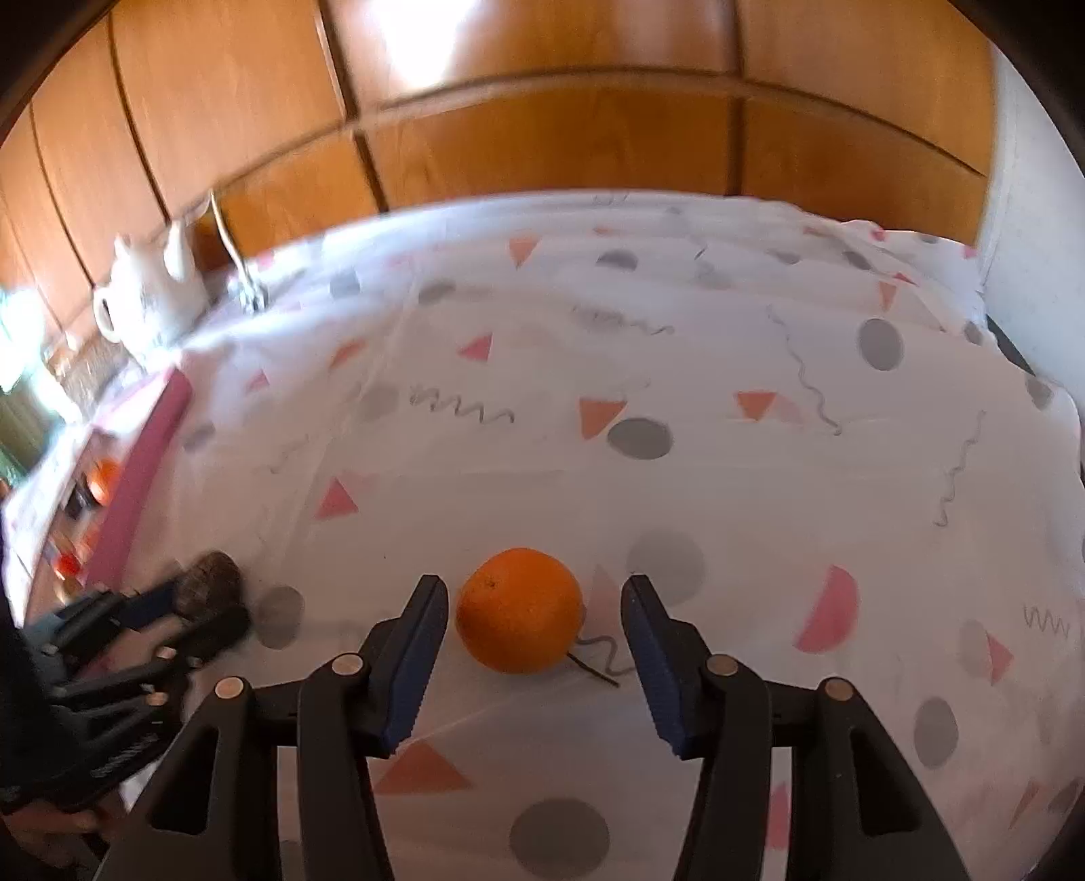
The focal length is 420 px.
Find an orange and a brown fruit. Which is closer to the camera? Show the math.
Orange: at (518, 610), depth ≈ 11.6 cm
Brown fruit: at (209, 582), depth ≈ 14.4 cm
Depths: 11.6 < 14.4
Closer: orange
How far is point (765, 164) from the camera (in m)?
0.287
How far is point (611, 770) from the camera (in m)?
0.106
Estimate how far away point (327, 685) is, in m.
0.065
